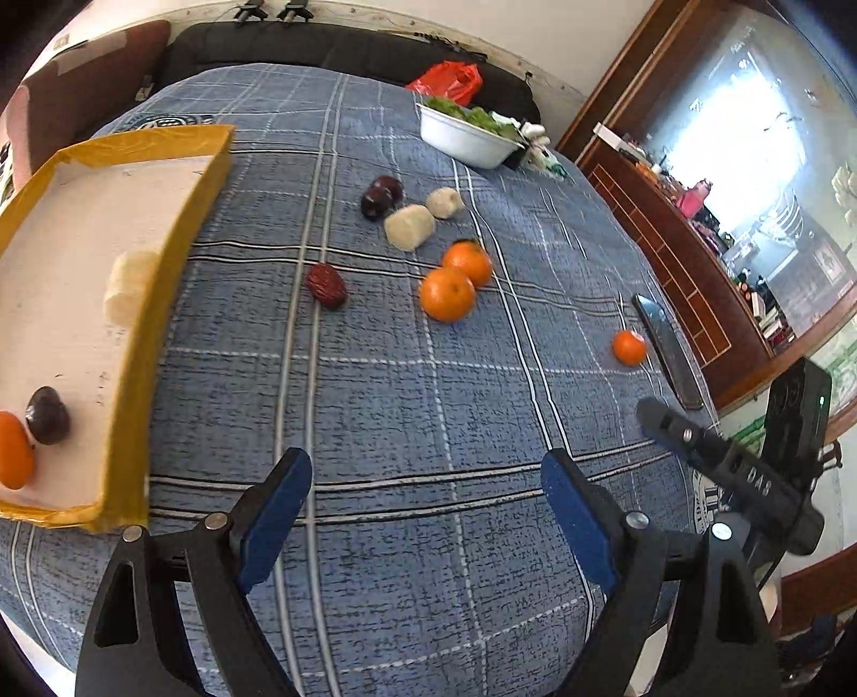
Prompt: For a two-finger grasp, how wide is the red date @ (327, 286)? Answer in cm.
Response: Something like 2.0 cm.

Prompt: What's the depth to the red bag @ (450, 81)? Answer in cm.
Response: Its depth is about 79.2 cm.

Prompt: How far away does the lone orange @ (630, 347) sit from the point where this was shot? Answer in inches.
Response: Estimated at 10.2 in.

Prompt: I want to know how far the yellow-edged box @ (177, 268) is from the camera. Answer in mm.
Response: Close to 141 mm.

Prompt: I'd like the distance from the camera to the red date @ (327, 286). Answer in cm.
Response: The camera is 18.0 cm from the red date @ (327, 286).

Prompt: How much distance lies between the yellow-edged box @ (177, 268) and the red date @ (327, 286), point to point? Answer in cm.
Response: Straight line: 9.2 cm.

